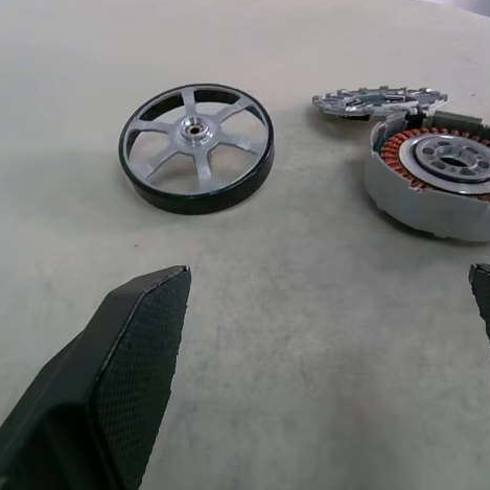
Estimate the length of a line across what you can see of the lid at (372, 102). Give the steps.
Physical span ≈ 8.0 cm
Edge pixels: (318, 108), (447, 96)
Apparent span = √((447 − 318)² + (108 − 96)²) = 130 px
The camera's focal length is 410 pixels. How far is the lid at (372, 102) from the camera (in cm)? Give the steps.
Depth = focal length × physical span / apparent span = 410 × 8.0 / 130 = 25.2 cm
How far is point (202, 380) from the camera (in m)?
0.135
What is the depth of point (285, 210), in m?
0.199
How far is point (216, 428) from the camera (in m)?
0.124
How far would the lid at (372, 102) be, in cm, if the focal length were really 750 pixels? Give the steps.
Depth = focal length × physical span / apparent span = 750 × 8.0 / 130 = 46.2 cm
